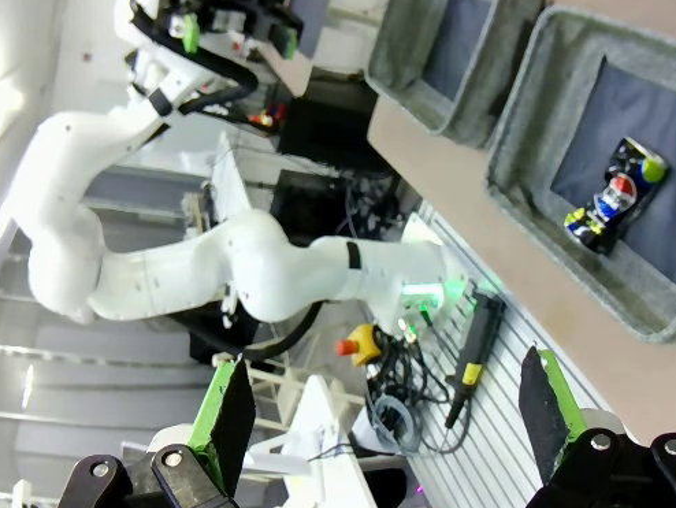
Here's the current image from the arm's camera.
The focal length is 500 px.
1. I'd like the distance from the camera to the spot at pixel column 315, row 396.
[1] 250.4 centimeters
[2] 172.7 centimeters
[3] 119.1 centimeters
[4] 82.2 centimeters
3
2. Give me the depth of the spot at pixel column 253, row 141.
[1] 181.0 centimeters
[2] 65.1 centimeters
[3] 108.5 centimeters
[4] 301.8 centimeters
4
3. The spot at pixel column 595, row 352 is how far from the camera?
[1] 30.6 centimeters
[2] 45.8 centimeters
2
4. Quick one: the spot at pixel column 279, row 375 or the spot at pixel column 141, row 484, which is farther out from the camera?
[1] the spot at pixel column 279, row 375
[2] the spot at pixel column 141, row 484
1
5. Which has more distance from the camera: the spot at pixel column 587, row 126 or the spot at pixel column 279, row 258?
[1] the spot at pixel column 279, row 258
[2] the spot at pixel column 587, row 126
1
